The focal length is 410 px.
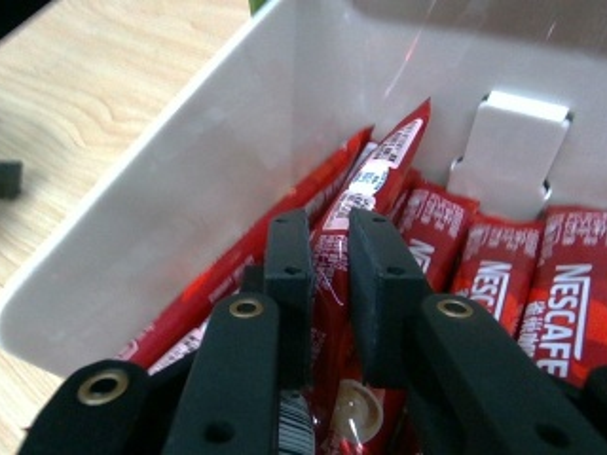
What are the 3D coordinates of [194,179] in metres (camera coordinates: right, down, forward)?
(-0.029, -0.013, 0.107)

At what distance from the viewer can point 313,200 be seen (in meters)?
0.146

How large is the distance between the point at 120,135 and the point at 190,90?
0.651 feet

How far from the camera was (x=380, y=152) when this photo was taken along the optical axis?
0.425 ft

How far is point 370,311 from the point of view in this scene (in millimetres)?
79

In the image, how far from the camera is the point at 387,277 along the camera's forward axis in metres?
0.075

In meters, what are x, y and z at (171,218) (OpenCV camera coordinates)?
(-0.034, -0.002, 0.104)

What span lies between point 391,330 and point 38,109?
33.0cm

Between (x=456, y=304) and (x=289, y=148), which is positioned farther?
(x=289, y=148)

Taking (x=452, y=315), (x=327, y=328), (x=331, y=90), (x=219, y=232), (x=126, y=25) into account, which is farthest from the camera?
(x=126, y=25)

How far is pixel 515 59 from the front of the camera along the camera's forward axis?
4.62 inches

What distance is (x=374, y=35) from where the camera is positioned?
0.133m

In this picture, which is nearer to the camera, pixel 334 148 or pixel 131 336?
pixel 131 336

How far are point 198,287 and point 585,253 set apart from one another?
110 millimetres

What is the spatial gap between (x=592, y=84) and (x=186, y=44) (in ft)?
0.920

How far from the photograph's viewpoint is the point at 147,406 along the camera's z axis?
0.055 m

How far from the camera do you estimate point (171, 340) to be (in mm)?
88

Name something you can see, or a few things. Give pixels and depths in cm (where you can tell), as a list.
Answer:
- red sachets [583,304]
- pinched red sachet [340,256]: 9.8 cm
- white box [198,181]: 10.9 cm
